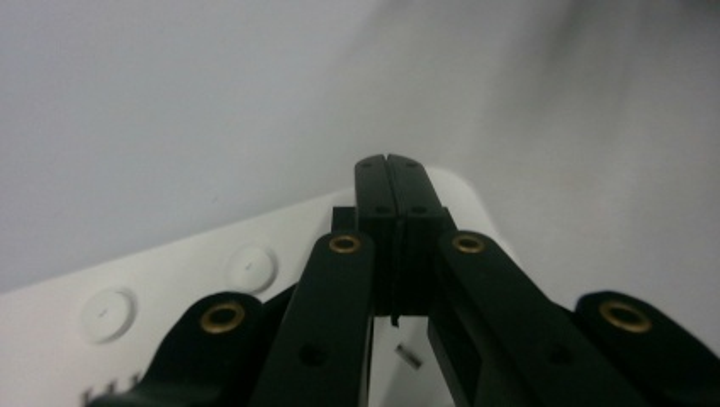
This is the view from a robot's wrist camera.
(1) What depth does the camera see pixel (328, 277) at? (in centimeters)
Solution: Roughly 6.2 cm
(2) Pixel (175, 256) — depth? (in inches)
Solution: Roughly 4.4 in
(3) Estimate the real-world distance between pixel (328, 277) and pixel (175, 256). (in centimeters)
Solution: Roughly 7.2 cm
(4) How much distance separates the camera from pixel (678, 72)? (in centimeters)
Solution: Roughly 17.6 cm
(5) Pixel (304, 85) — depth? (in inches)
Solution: Roughly 7.1 in
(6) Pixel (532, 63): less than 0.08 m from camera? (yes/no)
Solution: No
